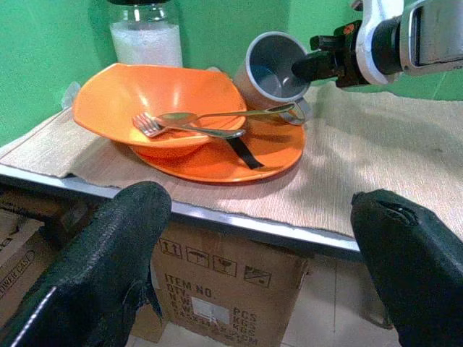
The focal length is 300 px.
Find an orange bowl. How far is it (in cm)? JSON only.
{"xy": [121, 92], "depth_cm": 36.4}
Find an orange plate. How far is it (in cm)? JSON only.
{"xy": [275, 141], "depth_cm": 36.2}
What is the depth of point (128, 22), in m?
0.417
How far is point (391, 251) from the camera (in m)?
0.077
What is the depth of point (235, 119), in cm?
32.2
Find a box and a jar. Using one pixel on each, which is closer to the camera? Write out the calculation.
Box: at (230, 288), depth ≈ 59.7 cm
Jar: at (145, 28), depth ≈ 42.5 cm
Comparison: 42.5 < 59.7
Closer to the camera: jar
